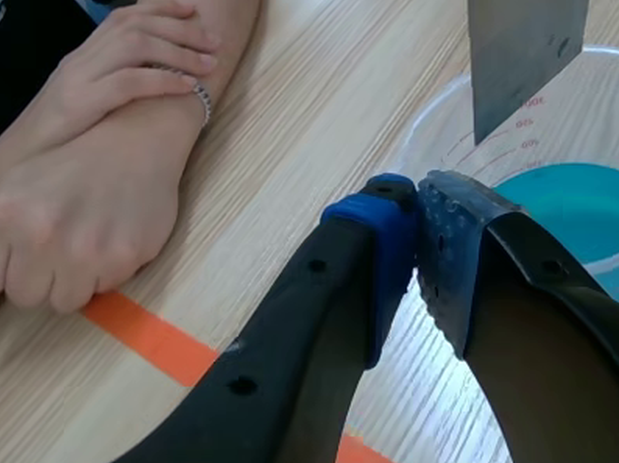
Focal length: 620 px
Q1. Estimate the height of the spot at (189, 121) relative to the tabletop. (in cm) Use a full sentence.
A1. Relative to the tabletop, the height of the spot at (189, 121) is 2.6 cm.

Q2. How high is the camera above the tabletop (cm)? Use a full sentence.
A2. The lens's height over the tabletop is 22.4 cm.

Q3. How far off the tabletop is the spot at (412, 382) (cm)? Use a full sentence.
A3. Measured up from the tabletop, the spot at (412, 382) is at 0.0 cm.

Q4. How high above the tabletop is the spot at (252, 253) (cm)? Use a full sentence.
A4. The spot at (252, 253) is 0.0 cm above the tabletop.

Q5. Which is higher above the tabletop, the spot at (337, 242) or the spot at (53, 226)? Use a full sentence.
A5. Of the spot at (337, 242) and the spot at (53, 226), the spot at (337, 242) is higher.

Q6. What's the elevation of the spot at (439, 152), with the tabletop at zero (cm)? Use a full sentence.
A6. The spot at (439, 152) is 7.1 cm above the tabletop.

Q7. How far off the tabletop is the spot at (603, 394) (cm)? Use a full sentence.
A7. Measured up from the tabletop, the spot at (603, 394) is at 14.9 cm.

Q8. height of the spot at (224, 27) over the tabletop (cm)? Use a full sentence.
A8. Relative to the tabletop, the height of the spot at (224, 27) is 3.0 cm.

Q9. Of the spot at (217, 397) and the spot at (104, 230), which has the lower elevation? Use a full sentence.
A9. Of the spot at (217, 397) and the spot at (104, 230), the spot at (104, 230) is lower.

